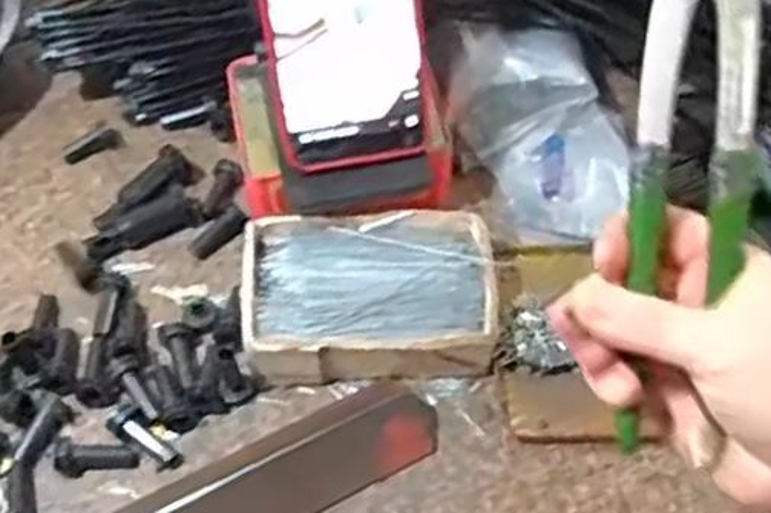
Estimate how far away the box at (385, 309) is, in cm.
51.4
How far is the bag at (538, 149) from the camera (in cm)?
56.9
